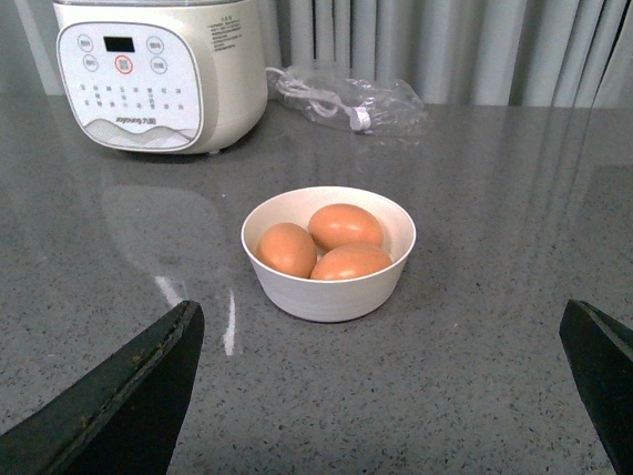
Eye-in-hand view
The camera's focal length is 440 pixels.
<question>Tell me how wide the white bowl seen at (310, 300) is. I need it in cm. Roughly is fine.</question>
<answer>11 centimeters.</answer>
